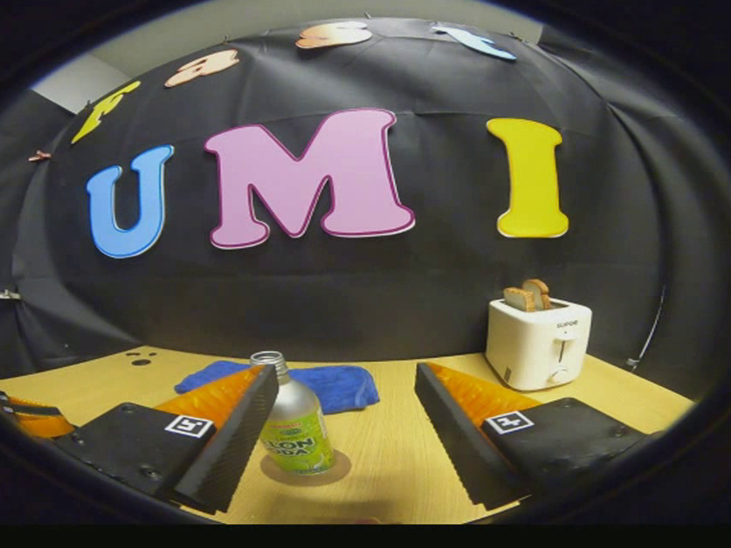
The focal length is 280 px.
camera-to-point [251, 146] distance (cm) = 44.5
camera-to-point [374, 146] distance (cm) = 44.9
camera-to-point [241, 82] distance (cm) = 43.3
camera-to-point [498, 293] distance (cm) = 51.1
